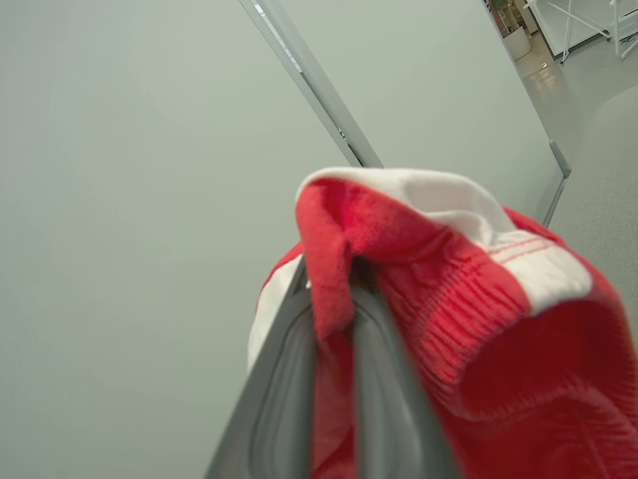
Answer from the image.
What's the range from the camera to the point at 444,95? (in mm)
The depth is 935 mm.
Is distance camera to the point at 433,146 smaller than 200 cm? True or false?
true
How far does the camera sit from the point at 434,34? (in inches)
About 37.1 in.
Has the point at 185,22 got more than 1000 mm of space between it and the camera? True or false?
false
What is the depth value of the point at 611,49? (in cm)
264.9 cm, roughly.
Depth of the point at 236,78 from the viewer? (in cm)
56.2 cm or so.
